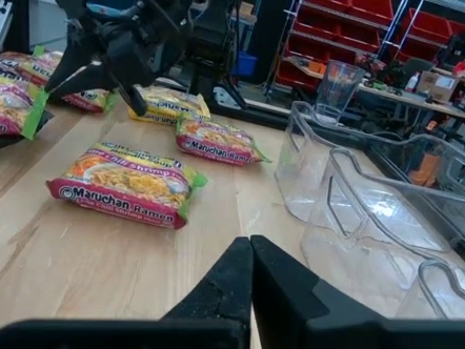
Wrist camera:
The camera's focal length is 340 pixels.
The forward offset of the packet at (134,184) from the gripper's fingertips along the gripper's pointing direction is 0.21 m.
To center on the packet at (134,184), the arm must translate left.
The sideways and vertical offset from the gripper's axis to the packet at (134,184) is 0.09 m left and 0.05 m down.
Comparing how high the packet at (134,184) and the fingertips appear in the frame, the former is higher.
